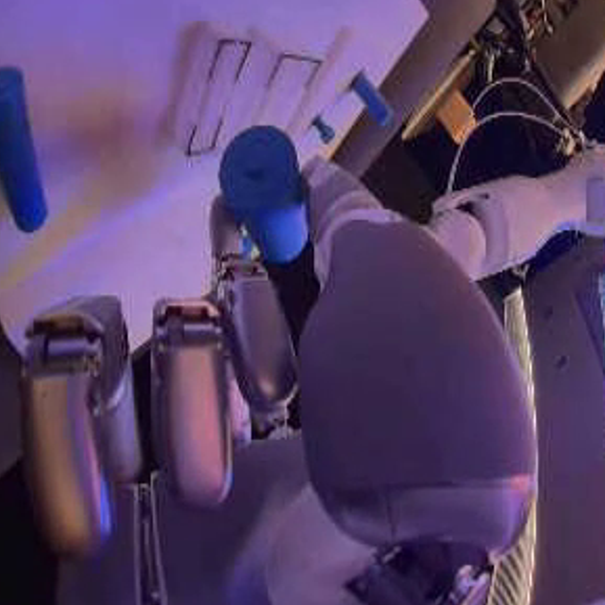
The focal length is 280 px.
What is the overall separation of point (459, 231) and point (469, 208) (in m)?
0.053

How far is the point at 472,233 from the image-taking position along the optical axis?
31.9 centimetres

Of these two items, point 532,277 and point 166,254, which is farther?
point 532,277

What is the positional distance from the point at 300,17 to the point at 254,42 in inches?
1.80

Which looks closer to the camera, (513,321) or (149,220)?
(149,220)

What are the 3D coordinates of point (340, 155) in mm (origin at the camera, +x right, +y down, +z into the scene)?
(59, -181, 409)

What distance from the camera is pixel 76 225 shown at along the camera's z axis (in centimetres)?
11.4

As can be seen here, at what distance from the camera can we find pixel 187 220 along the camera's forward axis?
20.6 cm

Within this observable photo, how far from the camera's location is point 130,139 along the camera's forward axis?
10.6cm

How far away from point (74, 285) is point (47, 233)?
0.052 m

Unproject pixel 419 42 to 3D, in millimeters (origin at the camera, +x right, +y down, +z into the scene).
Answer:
(154, -263, 282)

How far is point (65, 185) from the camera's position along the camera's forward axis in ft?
0.304

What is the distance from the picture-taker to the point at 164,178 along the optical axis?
14.8cm

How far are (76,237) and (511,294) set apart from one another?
3361 millimetres

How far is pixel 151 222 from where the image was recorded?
0.170 m

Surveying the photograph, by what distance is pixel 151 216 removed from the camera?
164mm

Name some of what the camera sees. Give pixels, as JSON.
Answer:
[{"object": "blue peg", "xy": [7, 147]}]

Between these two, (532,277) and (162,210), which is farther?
(532,277)
